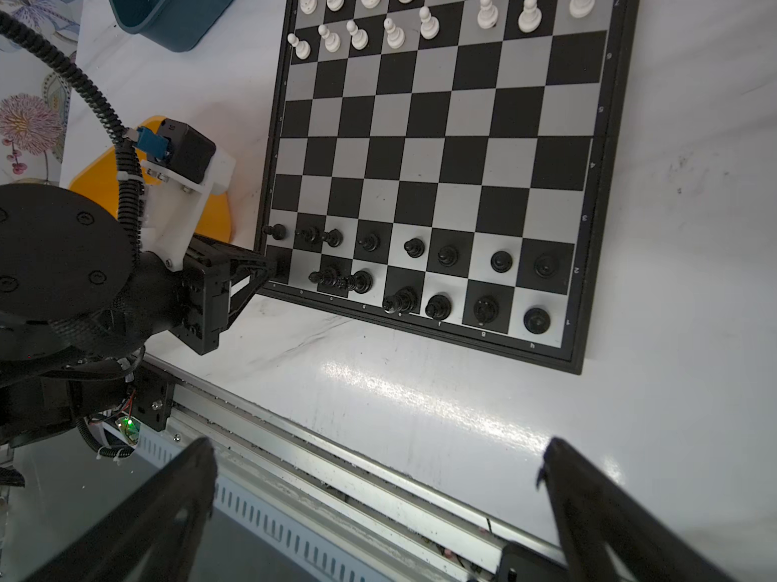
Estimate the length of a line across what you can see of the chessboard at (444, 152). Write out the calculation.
Real span ~ 31.5 cm
Edges: (270, 126), (611, 178)
Span in pixels = sqrt((611 - 270)**2 + (178 - 126)**2) = 345 px
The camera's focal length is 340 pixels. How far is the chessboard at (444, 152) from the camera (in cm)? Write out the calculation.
Depth = focal length * real span / span in pixels = 340 * 31.5 / 345 = 31.0 cm
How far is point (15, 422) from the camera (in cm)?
36.1
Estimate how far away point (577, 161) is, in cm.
24.4
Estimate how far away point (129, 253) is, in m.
0.162
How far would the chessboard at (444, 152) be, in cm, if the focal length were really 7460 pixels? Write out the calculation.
Depth = focal length * real span / span in pixels = 7460 * 31.5 / 345 = 681.1 cm
